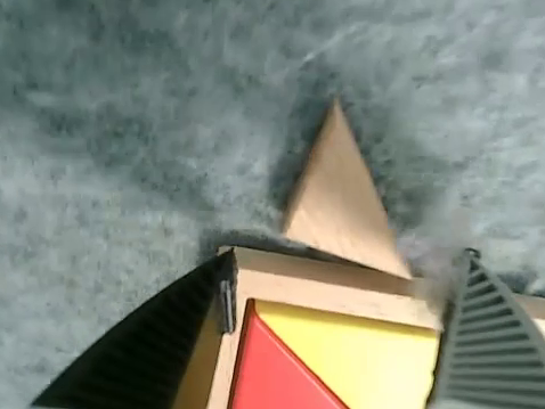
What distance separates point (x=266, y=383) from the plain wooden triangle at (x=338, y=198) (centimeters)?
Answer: About 6.1 cm apart.
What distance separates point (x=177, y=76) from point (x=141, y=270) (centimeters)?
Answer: About 5.7 cm apart.
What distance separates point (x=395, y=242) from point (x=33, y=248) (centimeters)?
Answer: About 10.0 cm apart.
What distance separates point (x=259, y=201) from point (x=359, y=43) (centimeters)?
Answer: About 4.6 cm apart.
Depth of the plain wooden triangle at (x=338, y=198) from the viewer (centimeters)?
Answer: About 12.9 cm from the camera.
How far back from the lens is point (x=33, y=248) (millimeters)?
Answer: That's 142 mm.
